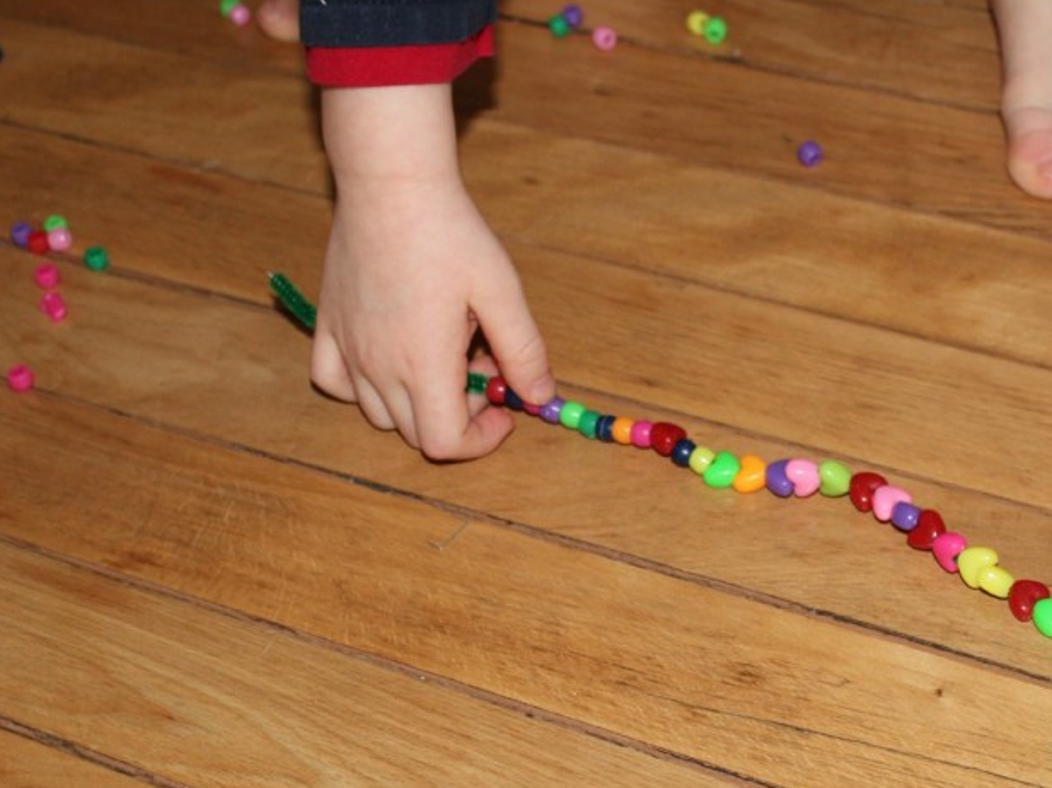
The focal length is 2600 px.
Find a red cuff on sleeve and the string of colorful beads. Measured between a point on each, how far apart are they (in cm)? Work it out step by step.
Red cuff on sleeve: pixel (394, 62), depth ≈ 77.2 cm
String of colorful beads: pixel (814, 481), depth ≈ 80.2 cm
Offset across the image ≈ 17.7 cm
Depth offset = 80.2 − 77.2 = 3.0 cm
Straight-line distance = √(offset across the image² + depth offset²) = √(17.7² + 3.0²) = 18.0 cm
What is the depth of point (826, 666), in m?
0.759
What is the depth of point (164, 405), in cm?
84.6
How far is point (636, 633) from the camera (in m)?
0.771
